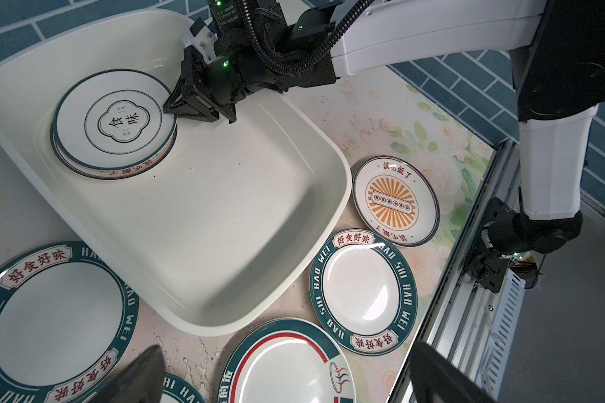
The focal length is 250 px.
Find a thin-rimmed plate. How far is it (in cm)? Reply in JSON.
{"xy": [286, 371], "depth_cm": 34.6}
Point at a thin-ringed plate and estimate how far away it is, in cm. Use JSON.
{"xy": [113, 129], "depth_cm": 40.5}
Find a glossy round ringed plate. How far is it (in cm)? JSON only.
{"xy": [364, 293], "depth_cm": 41.5}
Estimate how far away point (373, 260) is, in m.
0.435
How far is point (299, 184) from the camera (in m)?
0.452
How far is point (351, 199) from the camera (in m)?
0.481
